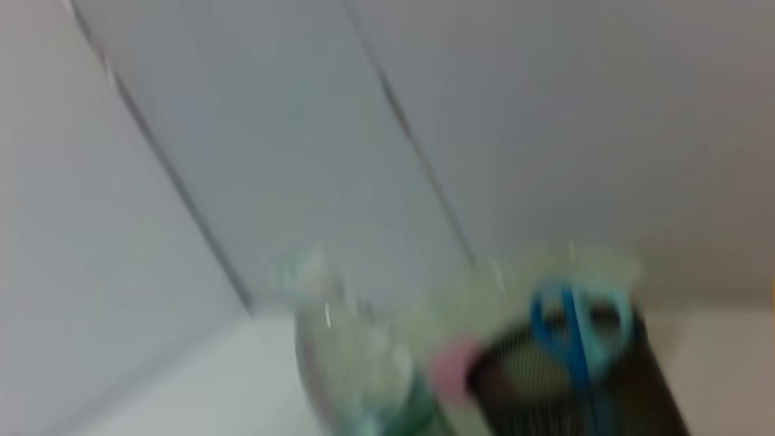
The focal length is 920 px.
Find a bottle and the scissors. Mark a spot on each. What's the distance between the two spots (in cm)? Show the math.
Bottle: at (372, 396), depth: about 44.9 cm
Scissors: at (586, 351), depth: about 40.2 cm
Difference in the image plane: about 9.4 cm
Depth difference = 44.9 - 40.2 = 4.7 cm
Total distance = sqrt(difference in the image plane^2 + depth difference^2) = sqrt(9.4^2 + 4.7^2) = 10.5 cm
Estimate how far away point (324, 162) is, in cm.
80.1
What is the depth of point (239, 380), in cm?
87.0
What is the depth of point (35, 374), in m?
0.938
